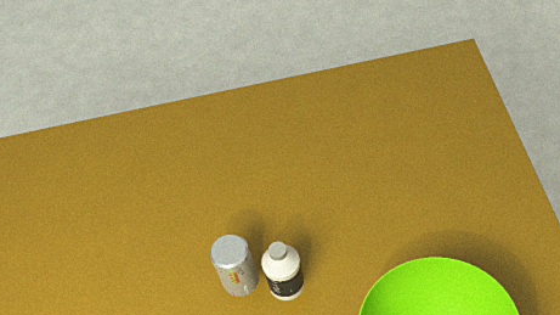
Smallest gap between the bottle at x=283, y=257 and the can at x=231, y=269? 20 mm.
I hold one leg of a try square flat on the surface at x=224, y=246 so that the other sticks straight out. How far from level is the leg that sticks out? 90°.
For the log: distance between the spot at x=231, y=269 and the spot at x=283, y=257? 91 mm.
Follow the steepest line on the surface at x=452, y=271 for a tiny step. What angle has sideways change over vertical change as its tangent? 14°.
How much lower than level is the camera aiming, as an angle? 53°.
